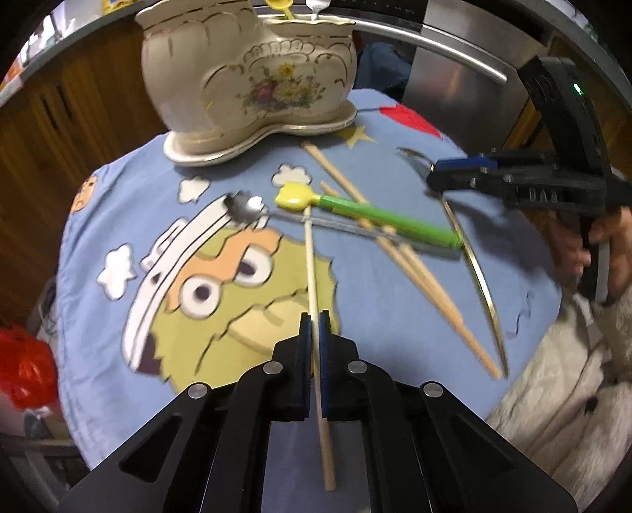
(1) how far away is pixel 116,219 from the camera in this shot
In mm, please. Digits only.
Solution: 153
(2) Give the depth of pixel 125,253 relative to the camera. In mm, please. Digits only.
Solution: 142
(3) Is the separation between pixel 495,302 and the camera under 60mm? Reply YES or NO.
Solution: NO
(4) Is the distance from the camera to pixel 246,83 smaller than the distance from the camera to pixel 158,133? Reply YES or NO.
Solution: YES
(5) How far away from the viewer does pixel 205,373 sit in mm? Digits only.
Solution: 112
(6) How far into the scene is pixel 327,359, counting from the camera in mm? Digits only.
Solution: 82
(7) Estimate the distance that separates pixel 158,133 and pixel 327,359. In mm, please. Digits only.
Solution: 1077
